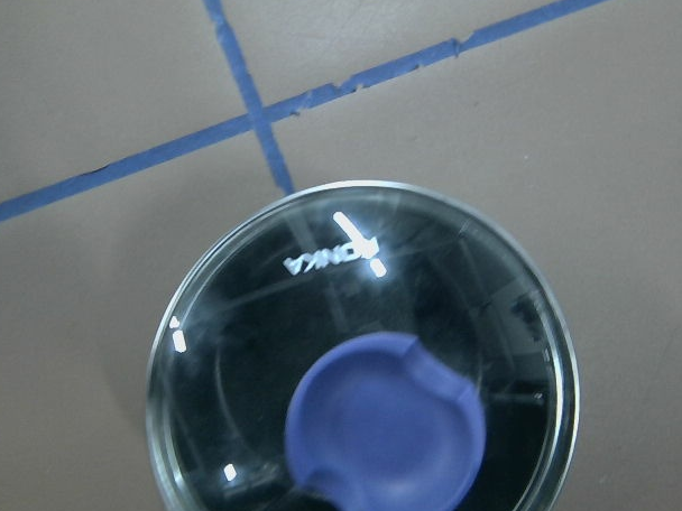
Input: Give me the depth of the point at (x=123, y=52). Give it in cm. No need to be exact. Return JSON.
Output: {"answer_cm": 30}
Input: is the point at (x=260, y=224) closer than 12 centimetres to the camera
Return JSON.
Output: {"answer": false}
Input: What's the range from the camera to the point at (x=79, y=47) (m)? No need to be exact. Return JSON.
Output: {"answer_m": 0.30}
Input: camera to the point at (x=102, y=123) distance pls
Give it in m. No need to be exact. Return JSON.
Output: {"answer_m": 0.30}
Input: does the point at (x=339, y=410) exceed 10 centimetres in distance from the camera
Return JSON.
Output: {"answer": true}
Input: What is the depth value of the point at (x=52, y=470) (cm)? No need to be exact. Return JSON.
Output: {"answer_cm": 29}
